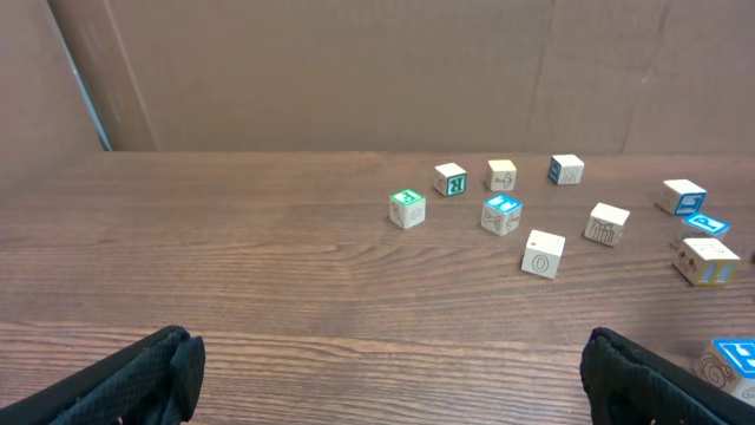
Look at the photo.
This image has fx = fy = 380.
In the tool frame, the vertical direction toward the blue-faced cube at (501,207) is down.
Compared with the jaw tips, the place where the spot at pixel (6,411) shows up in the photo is lower.
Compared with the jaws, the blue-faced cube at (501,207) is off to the right.
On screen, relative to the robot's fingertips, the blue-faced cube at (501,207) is higher.
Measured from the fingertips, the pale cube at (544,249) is 11.3 inches away.
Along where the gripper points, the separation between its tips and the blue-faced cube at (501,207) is 11.6 inches.
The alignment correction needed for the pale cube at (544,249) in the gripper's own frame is 5.8 inches to the right and 4.2 inches down.
